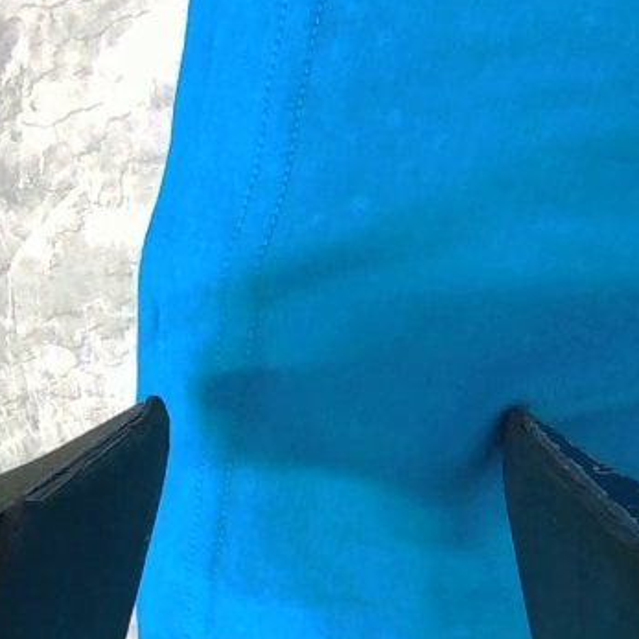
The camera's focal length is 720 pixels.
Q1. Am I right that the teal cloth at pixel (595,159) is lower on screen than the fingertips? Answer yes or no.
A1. no

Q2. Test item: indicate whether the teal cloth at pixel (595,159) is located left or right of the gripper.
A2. right

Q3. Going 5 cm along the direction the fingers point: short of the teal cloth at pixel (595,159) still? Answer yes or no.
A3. no

